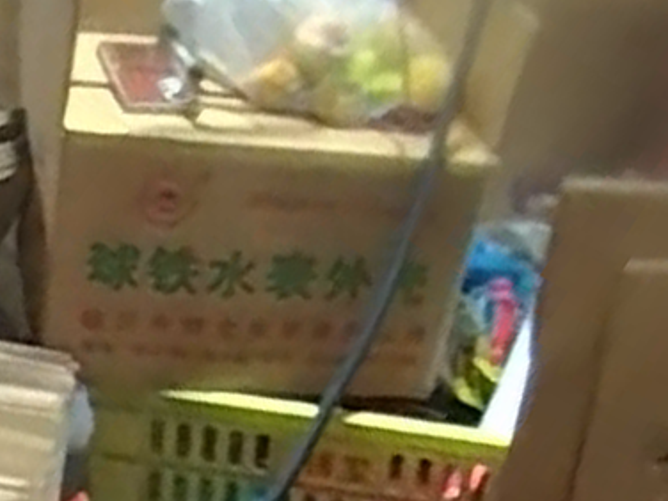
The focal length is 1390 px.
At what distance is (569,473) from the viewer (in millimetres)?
1350

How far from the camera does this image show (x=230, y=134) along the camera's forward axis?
1.256 meters

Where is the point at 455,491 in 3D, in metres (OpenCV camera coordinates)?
(0.115, 0.229, 1.352)

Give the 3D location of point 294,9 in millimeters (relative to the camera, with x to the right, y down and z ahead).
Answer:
(-39, -233, 1338)

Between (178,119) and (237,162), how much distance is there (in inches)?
2.77

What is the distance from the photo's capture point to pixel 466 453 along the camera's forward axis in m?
1.334

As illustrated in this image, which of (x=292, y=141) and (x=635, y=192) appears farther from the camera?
(x=292, y=141)

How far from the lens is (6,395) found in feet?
3.985

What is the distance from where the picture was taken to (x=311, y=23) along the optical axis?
1.342m

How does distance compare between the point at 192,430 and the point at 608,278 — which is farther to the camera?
the point at 192,430

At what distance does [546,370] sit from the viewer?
132.8 centimetres

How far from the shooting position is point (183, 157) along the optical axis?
1.255 m

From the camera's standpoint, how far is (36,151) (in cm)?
132.7

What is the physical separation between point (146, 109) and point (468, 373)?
43.9 cm

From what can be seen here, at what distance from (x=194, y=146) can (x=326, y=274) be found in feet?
0.572

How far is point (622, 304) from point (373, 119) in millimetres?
289

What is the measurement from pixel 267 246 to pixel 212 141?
108mm

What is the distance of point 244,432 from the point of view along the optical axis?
1354 mm

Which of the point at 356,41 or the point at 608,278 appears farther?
the point at 356,41

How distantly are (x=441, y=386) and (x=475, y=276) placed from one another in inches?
6.08

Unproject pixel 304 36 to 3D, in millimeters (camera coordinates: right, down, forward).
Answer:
(-28, -209, 1348)
